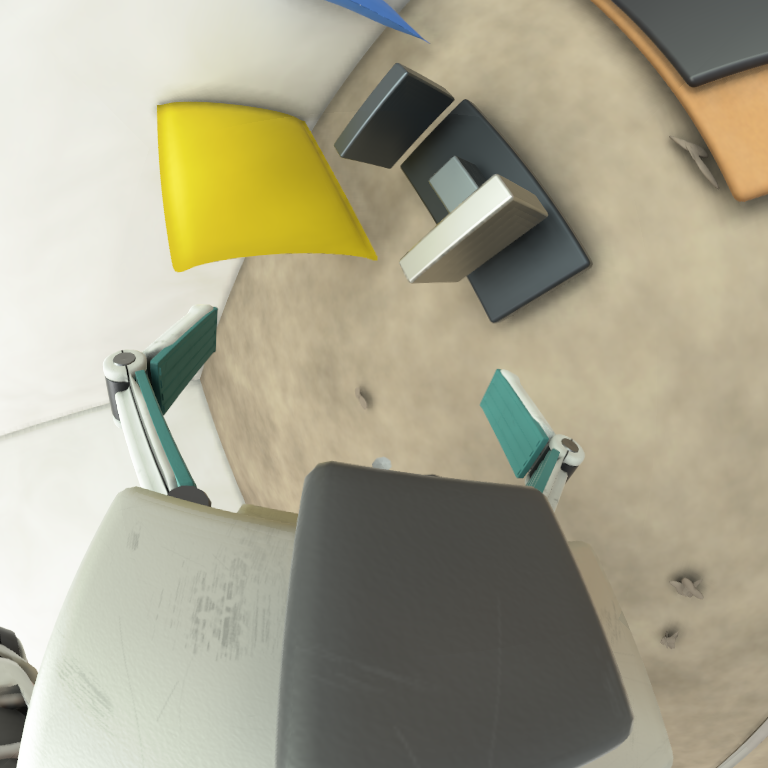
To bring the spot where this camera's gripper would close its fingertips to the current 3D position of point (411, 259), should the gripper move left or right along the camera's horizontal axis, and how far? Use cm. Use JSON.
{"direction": "right", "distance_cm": 4.0}

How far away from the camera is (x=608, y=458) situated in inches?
14.59

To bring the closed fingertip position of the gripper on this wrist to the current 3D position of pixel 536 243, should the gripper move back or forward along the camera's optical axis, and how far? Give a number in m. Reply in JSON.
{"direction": "forward", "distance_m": 0.174}

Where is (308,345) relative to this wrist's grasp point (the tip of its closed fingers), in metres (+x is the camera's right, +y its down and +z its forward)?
(-0.166, -0.078, 0.639)

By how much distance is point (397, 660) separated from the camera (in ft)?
0.065

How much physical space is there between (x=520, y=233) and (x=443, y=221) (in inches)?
3.53

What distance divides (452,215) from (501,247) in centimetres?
8.3

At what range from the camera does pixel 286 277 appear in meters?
0.818

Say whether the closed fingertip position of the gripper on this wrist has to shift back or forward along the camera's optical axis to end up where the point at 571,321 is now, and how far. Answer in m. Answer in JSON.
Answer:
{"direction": "forward", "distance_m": 0.202}

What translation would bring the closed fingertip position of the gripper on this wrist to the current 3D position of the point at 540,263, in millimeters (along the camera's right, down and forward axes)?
(190, -123, 178)

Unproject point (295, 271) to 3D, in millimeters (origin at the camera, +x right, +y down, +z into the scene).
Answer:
(-211, -268, 782)

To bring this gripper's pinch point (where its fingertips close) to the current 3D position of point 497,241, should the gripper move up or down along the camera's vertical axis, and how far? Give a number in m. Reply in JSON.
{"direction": "up", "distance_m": 0.130}

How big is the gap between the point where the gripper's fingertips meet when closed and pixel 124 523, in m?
0.139

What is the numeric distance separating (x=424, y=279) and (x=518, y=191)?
0.131 metres

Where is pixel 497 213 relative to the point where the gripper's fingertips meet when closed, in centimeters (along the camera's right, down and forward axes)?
(10.8, -12.9, 8.4)

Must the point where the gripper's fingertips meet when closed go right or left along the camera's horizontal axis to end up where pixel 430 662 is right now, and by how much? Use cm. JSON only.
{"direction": "right", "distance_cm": 1.7}

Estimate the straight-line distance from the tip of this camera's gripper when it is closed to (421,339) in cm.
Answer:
39.5

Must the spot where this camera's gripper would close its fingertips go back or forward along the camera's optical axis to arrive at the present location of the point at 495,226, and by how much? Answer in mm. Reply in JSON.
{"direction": "forward", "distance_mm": 108}

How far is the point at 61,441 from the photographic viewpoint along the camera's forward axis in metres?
1.180

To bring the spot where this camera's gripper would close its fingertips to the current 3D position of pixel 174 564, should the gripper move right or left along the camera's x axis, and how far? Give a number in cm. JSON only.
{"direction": "left", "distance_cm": 1.6}
